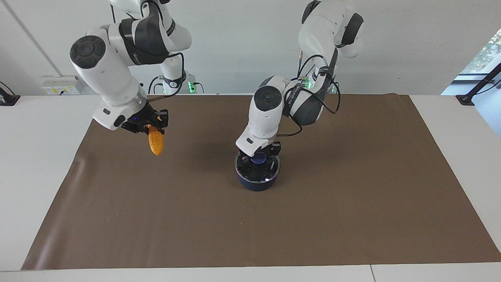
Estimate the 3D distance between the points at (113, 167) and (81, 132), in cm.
27.3
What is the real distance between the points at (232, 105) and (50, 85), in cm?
160.5
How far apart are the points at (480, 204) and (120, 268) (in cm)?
132.5
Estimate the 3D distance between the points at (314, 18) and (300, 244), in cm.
72.4
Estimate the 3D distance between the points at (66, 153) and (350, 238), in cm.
117.7
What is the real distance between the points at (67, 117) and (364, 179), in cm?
135.8
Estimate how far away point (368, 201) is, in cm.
91.8
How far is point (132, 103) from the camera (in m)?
0.564
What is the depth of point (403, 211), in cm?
90.1
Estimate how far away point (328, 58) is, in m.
0.682
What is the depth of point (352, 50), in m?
1.105
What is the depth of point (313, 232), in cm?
84.8
